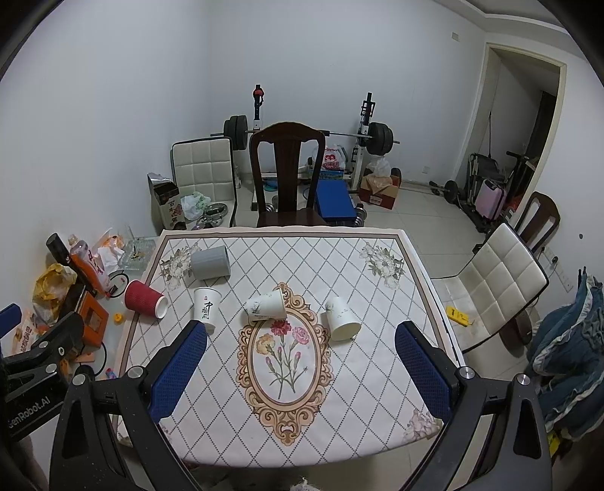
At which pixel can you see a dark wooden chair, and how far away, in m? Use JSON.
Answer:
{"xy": [288, 177], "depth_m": 1.300}

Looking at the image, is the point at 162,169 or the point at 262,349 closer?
the point at 262,349

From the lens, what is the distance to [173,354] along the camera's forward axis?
0.08 meters

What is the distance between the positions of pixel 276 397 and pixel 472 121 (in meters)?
3.34

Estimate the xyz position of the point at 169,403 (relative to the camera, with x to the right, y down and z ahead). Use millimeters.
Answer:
(-52, 59, 68)

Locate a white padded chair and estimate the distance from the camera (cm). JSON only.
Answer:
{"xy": [495, 279], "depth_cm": 83.6}

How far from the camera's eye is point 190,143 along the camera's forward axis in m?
1.22

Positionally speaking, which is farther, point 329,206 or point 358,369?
point 329,206

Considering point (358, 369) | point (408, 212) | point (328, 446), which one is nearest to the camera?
point (328, 446)

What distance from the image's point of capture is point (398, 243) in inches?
31.31

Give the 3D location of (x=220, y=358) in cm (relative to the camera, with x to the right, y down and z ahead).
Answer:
(-18.6, 23.8, 48.4)

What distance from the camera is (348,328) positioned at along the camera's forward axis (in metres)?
0.51

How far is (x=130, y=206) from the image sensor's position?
87.7 cm

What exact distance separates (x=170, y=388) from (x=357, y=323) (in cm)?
47.7

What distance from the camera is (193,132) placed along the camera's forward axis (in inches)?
61.34

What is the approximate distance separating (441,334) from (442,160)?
109.48 inches

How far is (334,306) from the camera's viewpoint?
0.54m

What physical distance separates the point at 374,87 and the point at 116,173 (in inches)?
89.64

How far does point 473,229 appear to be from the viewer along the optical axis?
7.178 ft
